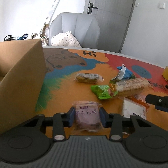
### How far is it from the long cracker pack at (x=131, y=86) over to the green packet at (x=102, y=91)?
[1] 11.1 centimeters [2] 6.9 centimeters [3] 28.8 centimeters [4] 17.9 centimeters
[2]

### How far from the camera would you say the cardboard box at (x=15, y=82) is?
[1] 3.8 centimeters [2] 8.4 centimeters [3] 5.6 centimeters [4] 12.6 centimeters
[2]

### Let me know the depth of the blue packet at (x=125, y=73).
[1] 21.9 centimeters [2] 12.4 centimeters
[1]

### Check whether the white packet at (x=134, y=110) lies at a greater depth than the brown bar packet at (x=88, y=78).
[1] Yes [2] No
[2]

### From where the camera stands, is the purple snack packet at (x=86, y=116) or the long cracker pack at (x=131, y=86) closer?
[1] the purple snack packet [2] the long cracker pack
[1]

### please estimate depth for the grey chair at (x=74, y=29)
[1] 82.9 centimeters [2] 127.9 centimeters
[1]

